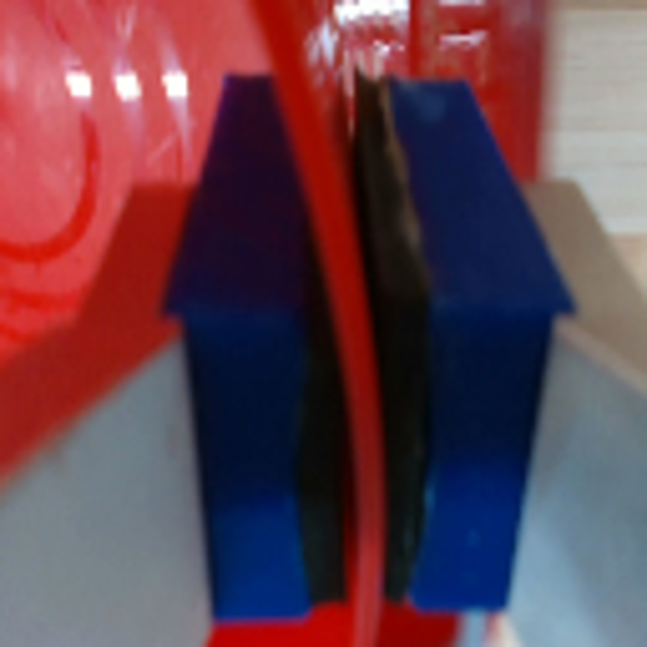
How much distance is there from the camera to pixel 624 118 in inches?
10.72

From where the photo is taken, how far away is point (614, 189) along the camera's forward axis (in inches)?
11.25

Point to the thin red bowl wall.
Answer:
(341, 305)

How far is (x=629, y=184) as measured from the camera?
11.17 inches

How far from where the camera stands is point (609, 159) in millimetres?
280

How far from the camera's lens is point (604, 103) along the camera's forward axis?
27.1 cm

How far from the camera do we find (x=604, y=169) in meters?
0.283
